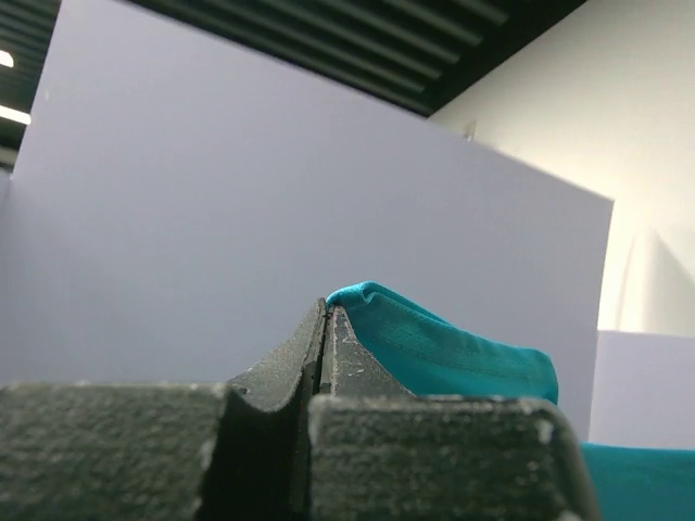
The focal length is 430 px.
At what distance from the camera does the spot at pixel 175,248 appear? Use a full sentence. The spot at pixel 175,248 sits 60.6 centimetres from the camera.
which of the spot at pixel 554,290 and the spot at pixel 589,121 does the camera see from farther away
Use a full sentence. Out of the spot at pixel 554,290 and the spot at pixel 589,121, the one further from the camera is the spot at pixel 589,121.
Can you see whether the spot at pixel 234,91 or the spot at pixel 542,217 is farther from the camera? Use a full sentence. Of the spot at pixel 234,91 and the spot at pixel 542,217, the one sitting further away is the spot at pixel 542,217.
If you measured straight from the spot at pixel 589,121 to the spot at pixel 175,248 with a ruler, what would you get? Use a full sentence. The spot at pixel 175,248 lies at a distance from the spot at pixel 589,121 of about 184.4 centimetres.
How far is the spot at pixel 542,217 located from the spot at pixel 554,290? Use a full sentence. Measured point to point, the spot at pixel 542,217 and the spot at pixel 554,290 are 14.6 centimetres apart.
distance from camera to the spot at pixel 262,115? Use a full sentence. The camera depth at the spot at pixel 262,115 is 64.0 centimetres.
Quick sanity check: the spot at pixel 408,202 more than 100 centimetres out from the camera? Nope
